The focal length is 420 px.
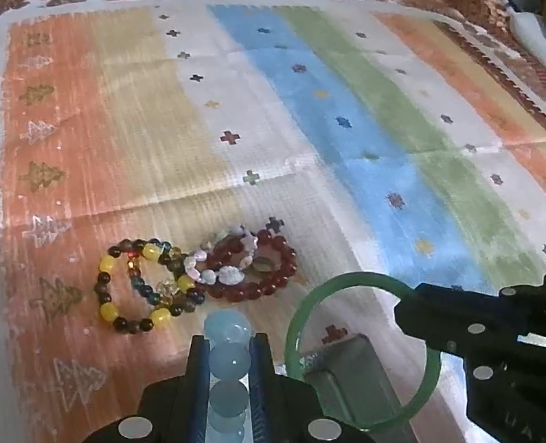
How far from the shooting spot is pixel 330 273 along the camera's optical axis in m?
0.35

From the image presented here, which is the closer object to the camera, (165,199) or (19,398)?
(19,398)

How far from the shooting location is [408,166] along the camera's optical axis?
468 mm

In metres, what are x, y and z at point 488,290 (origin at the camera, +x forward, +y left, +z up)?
(0.383, -0.219, -0.065)

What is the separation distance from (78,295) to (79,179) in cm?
12.3

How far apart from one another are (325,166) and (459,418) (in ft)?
0.89

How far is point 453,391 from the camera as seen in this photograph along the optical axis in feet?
0.94

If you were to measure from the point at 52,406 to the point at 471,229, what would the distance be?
429mm

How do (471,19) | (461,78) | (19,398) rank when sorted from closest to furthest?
(19,398) < (461,78) < (471,19)

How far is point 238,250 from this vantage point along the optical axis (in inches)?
13.73

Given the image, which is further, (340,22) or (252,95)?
(340,22)

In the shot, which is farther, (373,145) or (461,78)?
(461,78)

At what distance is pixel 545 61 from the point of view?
2.883 feet

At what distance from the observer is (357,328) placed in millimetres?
322

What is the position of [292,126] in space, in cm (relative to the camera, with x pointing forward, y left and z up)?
(46.3, -2.3, 10.6)

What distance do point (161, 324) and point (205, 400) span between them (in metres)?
0.21

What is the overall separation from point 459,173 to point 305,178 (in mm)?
213

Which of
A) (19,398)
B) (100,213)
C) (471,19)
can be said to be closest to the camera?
(19,398)

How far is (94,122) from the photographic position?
1.336 ft

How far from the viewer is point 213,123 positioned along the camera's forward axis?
44.2cm

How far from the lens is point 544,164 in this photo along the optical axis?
57.8cm

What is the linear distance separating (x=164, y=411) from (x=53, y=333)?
225 mm

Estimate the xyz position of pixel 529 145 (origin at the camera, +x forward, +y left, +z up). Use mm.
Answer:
(600, -426, 131)
